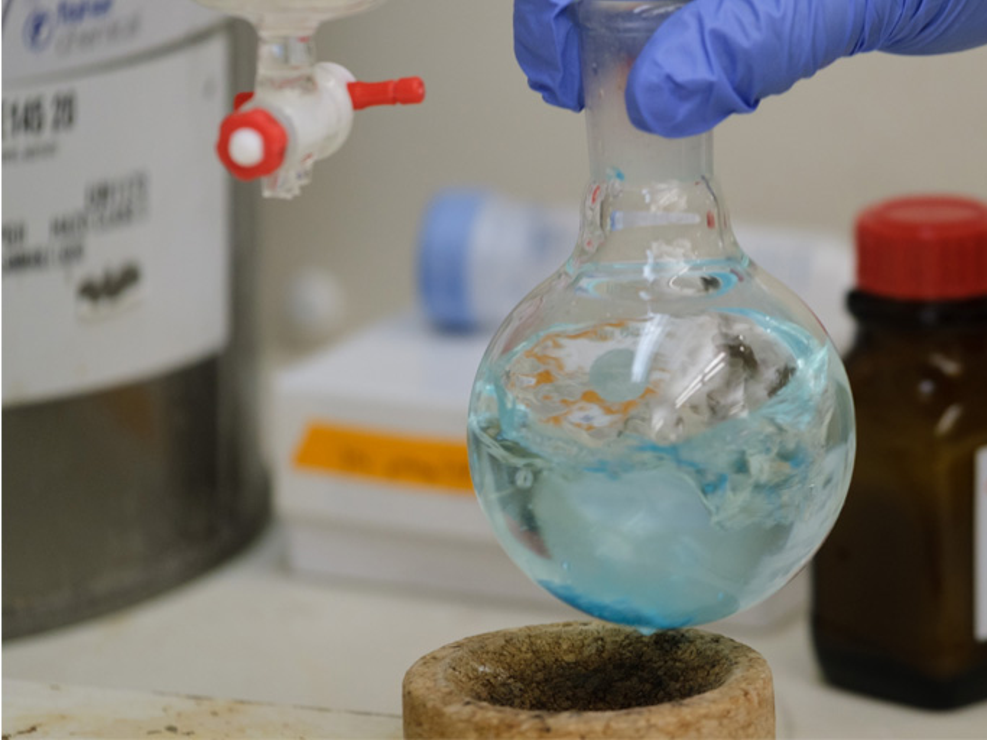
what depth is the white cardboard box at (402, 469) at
72.1 cm or so.
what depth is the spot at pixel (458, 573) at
72.9 cm or so.
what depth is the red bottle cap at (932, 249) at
62.2 cm or so.
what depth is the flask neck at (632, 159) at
47.9 cm or so.
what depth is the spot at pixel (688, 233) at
47.4 cm or so.
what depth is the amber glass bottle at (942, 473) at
61.9 cm or so.
